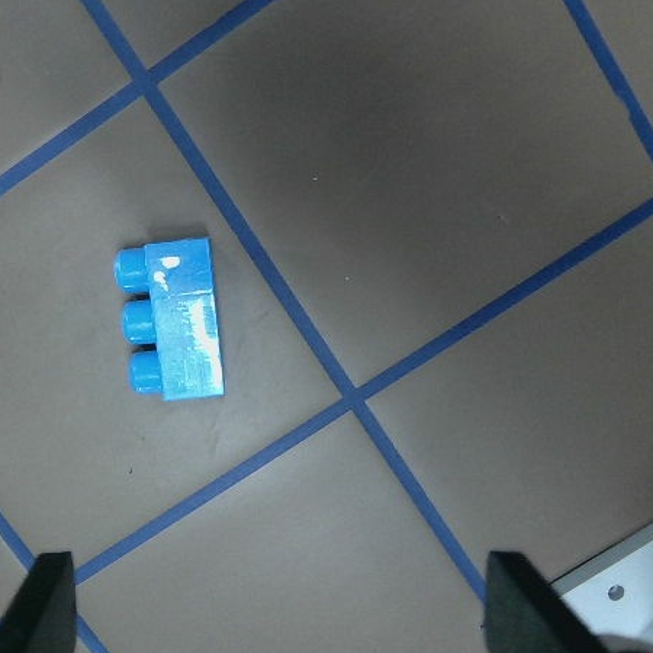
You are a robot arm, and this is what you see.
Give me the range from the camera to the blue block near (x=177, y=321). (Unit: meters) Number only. 0.395
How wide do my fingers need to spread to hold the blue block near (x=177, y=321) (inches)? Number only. 2.2
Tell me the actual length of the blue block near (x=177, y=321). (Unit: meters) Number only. 0.093
